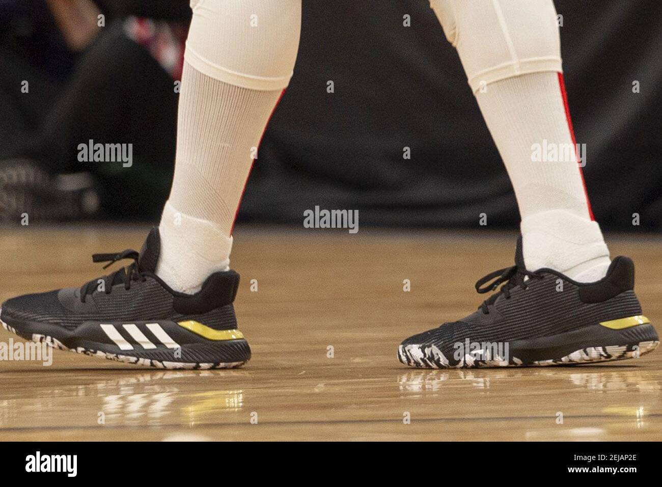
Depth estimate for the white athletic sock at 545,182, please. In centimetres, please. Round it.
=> 221
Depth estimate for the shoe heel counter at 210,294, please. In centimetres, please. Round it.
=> 228
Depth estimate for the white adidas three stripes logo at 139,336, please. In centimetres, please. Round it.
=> 228
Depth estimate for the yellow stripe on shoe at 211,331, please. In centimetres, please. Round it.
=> 228
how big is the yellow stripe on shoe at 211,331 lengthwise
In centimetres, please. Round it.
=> 9
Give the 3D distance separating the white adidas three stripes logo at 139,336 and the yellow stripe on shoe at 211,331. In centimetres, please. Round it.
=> 9
